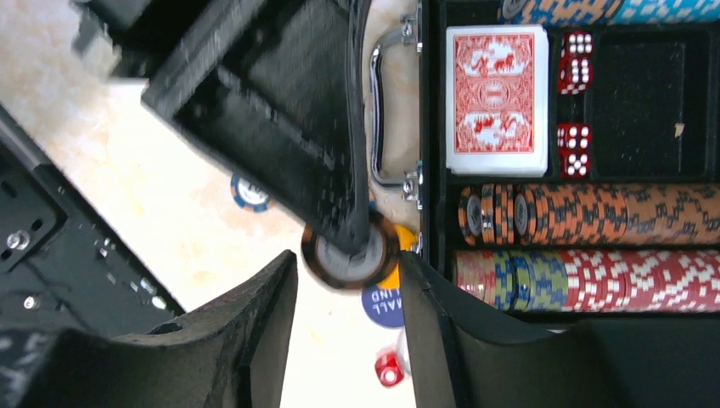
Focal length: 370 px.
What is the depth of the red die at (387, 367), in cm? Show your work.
Physical size ~ 2.2 cm
Edges: (383, 355), (394, 385)
Size in the image = sqrt((394 - 383)**2 + (385 - 355)**2) = 32 px
Distance = focal length * physical size / size in the image = 370 * 2.2 / 32 = 25.4 cm
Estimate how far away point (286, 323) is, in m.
0.126
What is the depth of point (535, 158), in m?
0.241
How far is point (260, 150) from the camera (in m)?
0.122
